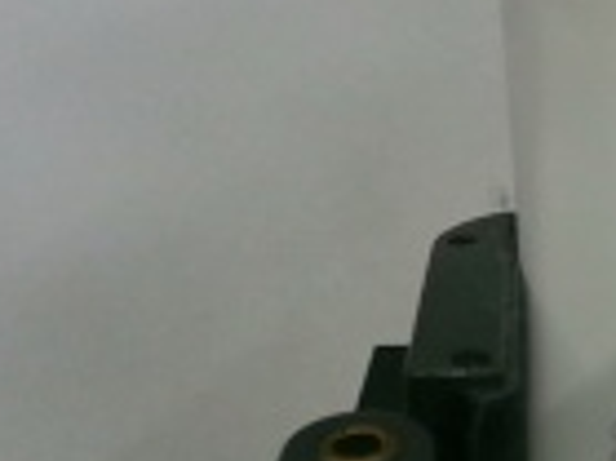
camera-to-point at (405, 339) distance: 17.4 cm.
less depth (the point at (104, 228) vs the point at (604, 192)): The point at (604, 192).
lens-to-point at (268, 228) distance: 19.1 cm.
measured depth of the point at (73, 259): 18.7 cm.
